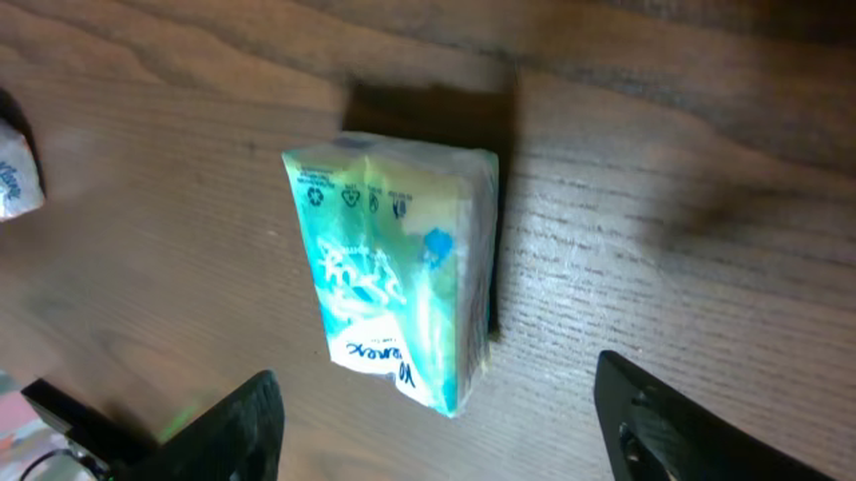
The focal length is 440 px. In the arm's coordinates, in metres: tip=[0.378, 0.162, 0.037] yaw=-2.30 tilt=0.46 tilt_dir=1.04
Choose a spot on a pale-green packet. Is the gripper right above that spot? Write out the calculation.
Pale-green packet: pixel (393, 194)
Where the gripper would land: (455, 345)
Gap right in the picture ≈ -0.016 m
Gap up in the picture ≈ 0.038 m
Picture right, in the arm's axes = (cos(yaw), sin(yaw)) = (cos(-2.30), sin(-2.30)) = (-0.666, -0.746)
Picture up, in the arm's axes = (-sin(yaw), cos(yaw)) = (0.746, -0.666)
Move = gap right · picture right + gap up · picture up = -0.016 · (-0.666, -0.746) + 0.038 · (0.746, -0.666) = (0.039, -0.013) m
New position = tip + move = (0.378, 0.162) + (0.039, -0.013) = (0.417, 0.149) m
Length of the move = √(0.039² + (-0.013)²) = 0.041 m
Lined up (within 0.02 m)? 0.041 ≥ 0.02, so no
